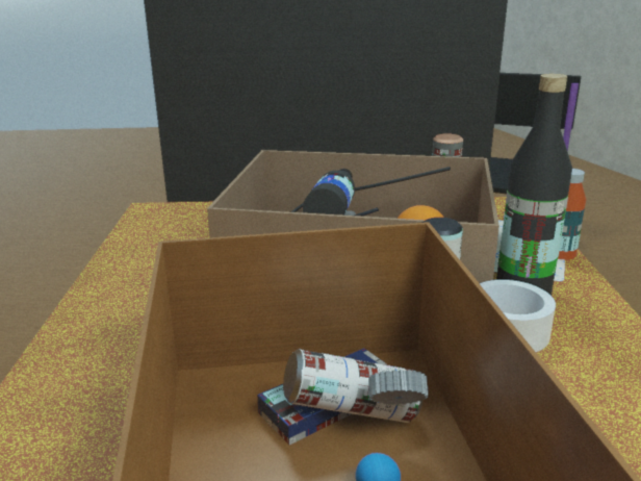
Q1. dist the ball at [378, 474] to the can at [339, 386]? Give it in metres. Format: JSON
A1. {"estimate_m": 0.092}

Q2. dist the bottle at [537, 195] to the surface at [204, 27]? Give it in metres. Format: JSON
A2. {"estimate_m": 0.931}

Q3. dist the surface at [543, 219] to the surface at [479, 86]? Give it in metres. Format: JSON
A3. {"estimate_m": 0.759}

Q4. dist the surface at [508, 287] to the surface at [144, 388]? Give it in metres. Format: JSON
A4. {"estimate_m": 0.527}

Q5. dist the surface at [544, 403] to the surface at [280, 66]? Give it in metres. Format: JSON
A5. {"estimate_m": 1.171}

Q6. Give me the depth of the can at [339, 386]. Give it in metres. Format: JSON
A6. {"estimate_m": 0.605}

Q7. What's the camera depth reading for the ball at [378, 474]? Give it in metres. Format: JSON
A7. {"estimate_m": 0.543}

